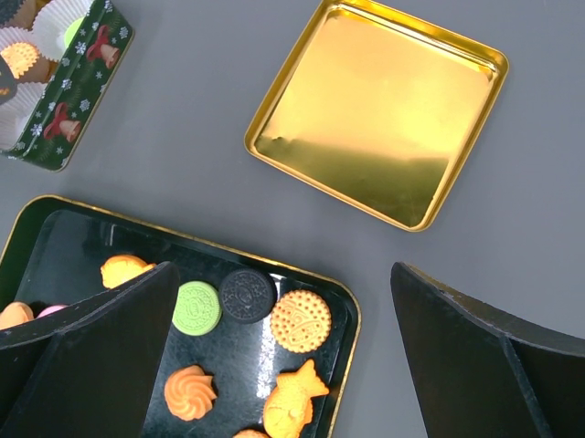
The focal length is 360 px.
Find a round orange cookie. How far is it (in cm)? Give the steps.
Position in the image: (301, 320)
Edge pixels: (301, 289), (301, 353)
Span in the image = 353 - 289 = 64 px
Actual span ≈ 4.9 cm
Distance from the camera = focal length × actual span / span in the image = 360 × 4.9 / 64 = 27.6 cm
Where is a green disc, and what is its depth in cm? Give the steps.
Position in the image: (196, 307)
Edge pixels: (192, 336), (204, 282)
Span in the image = √((204 - 192)² + (336 - 282)²) = 55 px
Actual span ≈ 4.5 cm
Distance from the camera = focal length × actual span / span in the image = 360 × 4.5 / 55 = 29.5 cm
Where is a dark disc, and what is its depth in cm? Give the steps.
Position in the image: (247, 293)
Edge pixels: (220, 296), (275, 296)
Span in the image = 275 - 220 = 55 px
Actual span ≈ 4.5 cm
Distance from the camera = focal length × actual span / span in the image = 360 × 4.5 / 55 = 29.5 cm
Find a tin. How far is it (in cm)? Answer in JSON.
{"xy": [69, 100], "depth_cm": 31.9}
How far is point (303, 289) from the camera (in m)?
0.30
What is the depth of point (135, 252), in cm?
31.8
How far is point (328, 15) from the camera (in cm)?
33.1
